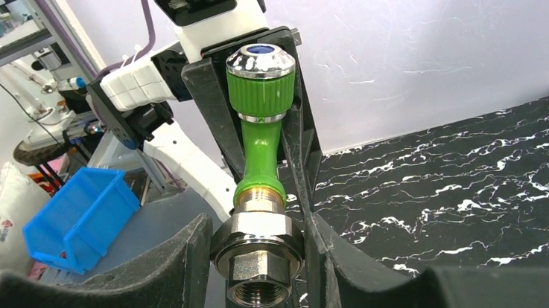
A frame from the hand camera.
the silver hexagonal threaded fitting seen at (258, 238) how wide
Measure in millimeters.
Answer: 38 millimeters
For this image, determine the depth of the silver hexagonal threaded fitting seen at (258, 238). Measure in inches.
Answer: 5.1 inches
